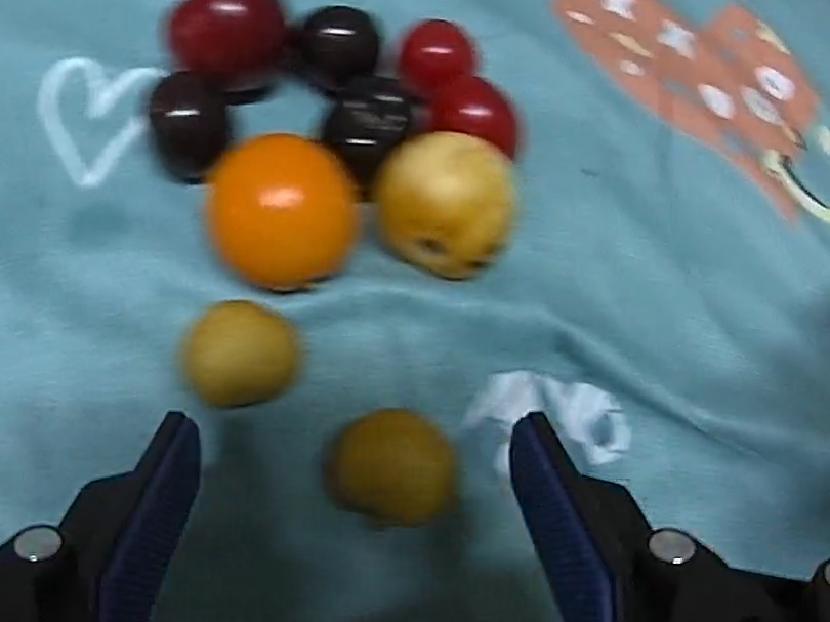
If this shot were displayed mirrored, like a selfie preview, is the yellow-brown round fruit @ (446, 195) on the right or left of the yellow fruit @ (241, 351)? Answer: left
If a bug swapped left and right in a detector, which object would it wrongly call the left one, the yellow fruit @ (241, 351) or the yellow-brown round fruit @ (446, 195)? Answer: the yellow-brown round fruit
